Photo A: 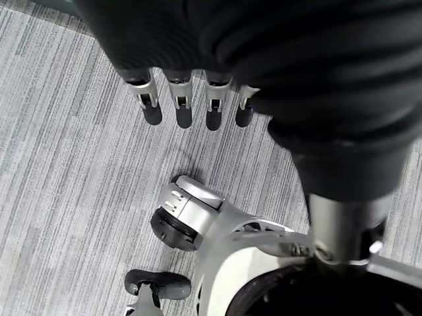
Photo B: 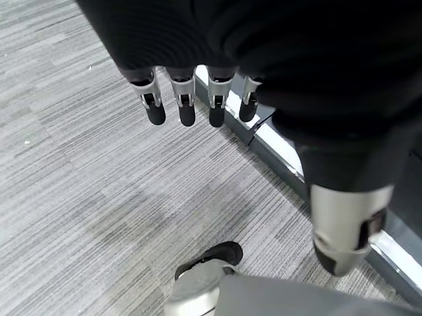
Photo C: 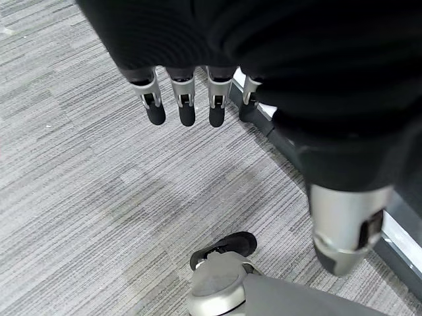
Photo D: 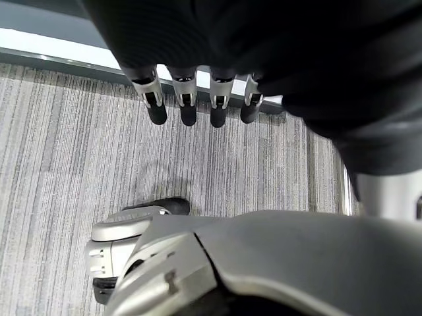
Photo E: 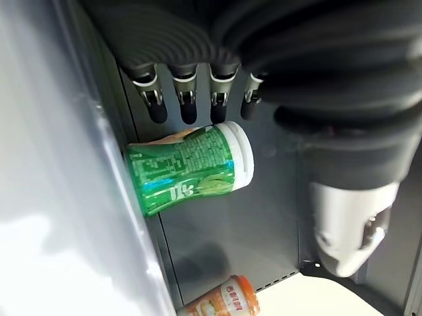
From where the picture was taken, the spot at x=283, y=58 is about 2.1 inches away.
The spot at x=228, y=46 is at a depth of 2.5 inches.
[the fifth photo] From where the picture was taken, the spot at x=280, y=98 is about 2.3 inches away.
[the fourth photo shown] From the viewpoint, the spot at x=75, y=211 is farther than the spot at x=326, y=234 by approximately 17.8 inches.
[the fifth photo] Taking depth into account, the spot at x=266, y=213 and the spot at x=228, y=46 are 14.4 inches apart.
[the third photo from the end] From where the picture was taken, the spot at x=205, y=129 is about 27.1 inches away.
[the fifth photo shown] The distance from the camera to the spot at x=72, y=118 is 3.5 inches.
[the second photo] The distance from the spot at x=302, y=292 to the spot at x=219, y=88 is 6.2 inches.
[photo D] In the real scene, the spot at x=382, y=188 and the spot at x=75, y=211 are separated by 24.5 inches, point to point.
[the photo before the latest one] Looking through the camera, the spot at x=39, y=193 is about 20.1 inches away.
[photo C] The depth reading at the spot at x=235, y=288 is 9.5 inches.
